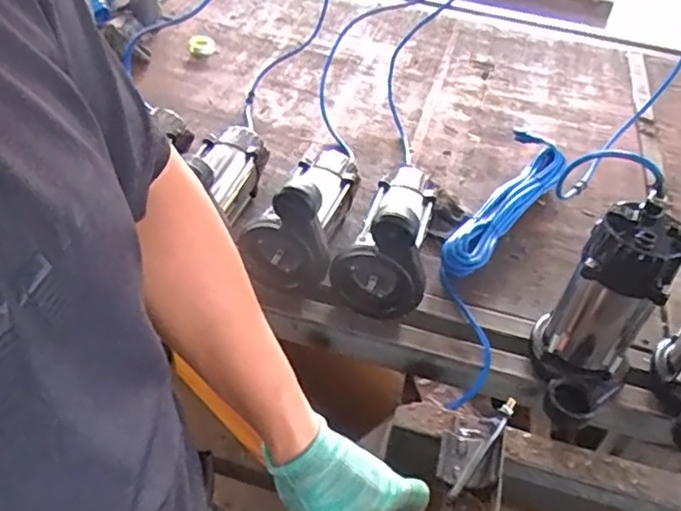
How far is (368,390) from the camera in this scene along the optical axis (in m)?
1.30

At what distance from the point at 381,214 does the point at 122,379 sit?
1.468ft

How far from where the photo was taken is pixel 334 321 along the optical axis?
2.604 ft

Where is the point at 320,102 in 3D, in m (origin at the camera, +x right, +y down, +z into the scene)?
(-0.039, -0.291, 1.161)

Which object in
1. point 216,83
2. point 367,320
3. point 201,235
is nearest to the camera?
point 201,235

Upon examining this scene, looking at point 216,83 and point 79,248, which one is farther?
point 216,83

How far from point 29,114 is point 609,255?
0.56m

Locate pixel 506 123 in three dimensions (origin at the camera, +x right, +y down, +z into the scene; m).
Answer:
(0.316, -0.251, 1.159)

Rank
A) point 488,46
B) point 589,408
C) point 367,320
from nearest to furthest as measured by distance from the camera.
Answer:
point 589,408 < point 367,320 < point 488,46

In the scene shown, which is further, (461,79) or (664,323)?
(461,79)

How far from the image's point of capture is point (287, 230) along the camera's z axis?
0.77 m

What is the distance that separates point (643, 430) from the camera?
0.75 meters

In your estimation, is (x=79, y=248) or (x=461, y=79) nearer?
(x=79, y=248)

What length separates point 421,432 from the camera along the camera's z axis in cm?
67.8

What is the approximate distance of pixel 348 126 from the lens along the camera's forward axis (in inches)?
44.17

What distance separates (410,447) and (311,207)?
0.30 meters

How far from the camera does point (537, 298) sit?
86.8cm

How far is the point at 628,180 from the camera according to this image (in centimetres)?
106.0

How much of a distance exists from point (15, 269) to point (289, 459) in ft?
0.99

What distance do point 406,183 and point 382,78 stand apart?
458 mm

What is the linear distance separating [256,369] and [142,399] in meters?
0.13

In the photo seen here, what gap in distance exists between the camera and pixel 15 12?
0.842 feet

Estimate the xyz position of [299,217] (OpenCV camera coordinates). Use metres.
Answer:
(-0.051, -0.046, 0.747)
